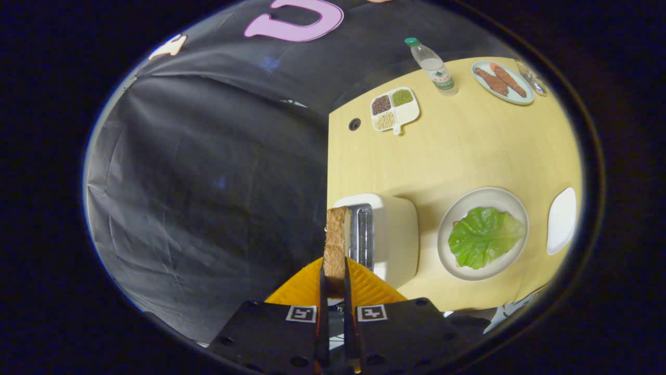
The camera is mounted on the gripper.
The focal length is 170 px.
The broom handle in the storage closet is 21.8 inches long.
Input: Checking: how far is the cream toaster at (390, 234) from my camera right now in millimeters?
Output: 251
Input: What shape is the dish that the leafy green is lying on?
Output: The dish under the leafy green is round.
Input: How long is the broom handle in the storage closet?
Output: 21.8 inches
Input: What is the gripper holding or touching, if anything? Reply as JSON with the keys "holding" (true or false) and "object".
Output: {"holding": true, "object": "slice of bread"}
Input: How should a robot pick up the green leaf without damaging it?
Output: Pinch it gently, without squeezing hard.
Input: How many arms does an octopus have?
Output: Eight arms
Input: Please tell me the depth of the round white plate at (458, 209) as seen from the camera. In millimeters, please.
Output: 283
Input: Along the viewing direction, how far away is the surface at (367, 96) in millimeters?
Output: 546
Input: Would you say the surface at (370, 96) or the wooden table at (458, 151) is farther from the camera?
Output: surface at (370, 96)
